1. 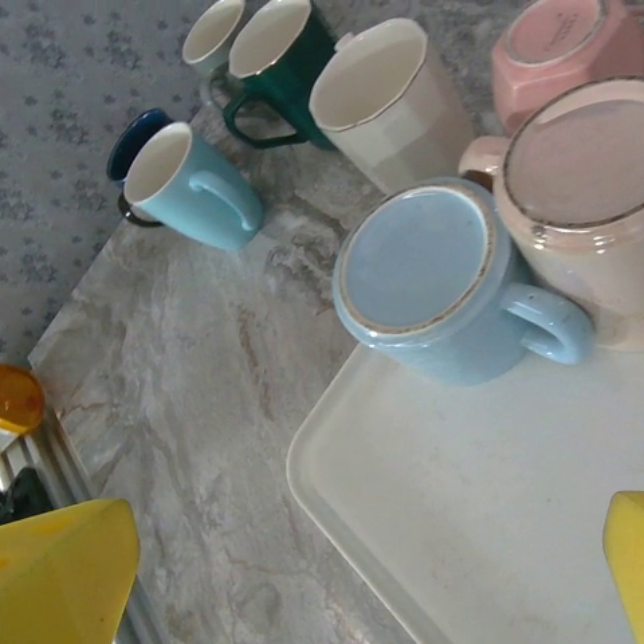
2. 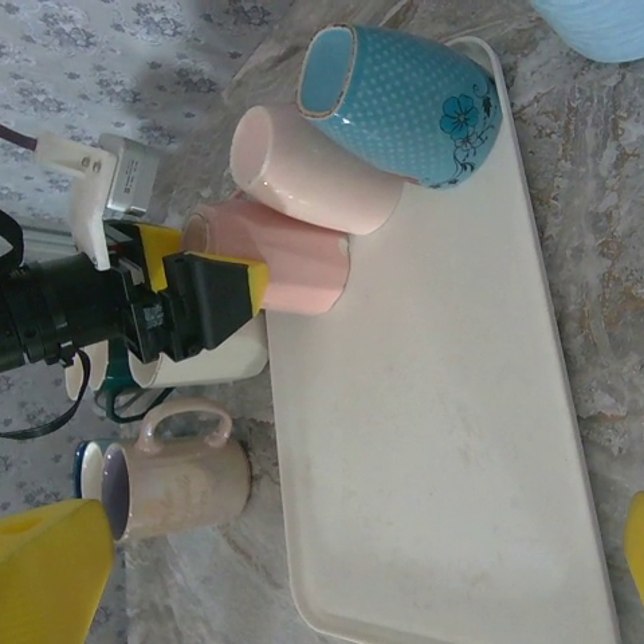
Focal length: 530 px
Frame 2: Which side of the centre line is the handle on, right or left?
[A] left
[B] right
[A] left

